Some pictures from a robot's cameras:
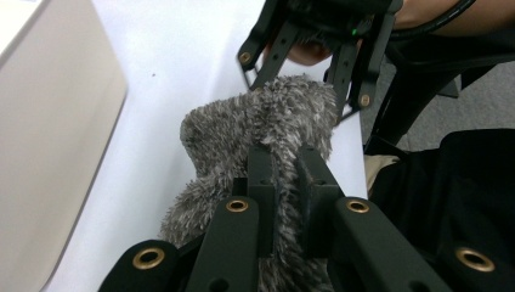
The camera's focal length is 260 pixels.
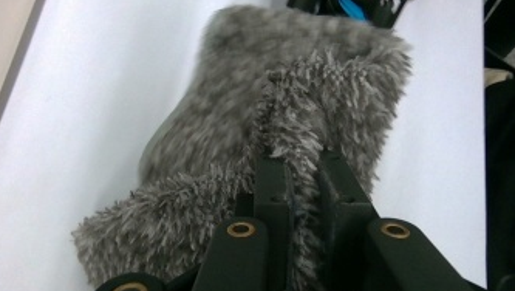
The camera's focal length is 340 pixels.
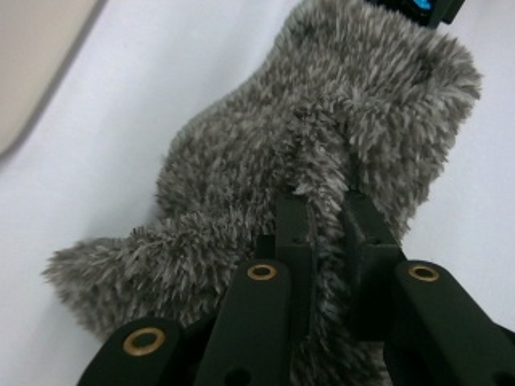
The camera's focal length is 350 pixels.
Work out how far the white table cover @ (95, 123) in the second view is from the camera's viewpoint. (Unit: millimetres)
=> 192 mm
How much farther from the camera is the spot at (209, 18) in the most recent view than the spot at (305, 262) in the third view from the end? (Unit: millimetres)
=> 127 mm
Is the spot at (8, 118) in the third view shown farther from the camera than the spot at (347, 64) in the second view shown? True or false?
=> true
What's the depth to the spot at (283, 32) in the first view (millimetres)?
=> 156 mm
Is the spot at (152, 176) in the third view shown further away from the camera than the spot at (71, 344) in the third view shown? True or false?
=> true
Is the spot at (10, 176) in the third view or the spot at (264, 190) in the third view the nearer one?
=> the spot at (264, 190) in the third view
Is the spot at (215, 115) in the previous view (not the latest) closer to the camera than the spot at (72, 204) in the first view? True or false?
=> true
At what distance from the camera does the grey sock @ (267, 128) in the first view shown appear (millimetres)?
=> 99 mm
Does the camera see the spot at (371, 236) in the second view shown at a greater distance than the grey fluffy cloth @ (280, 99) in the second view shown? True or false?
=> false
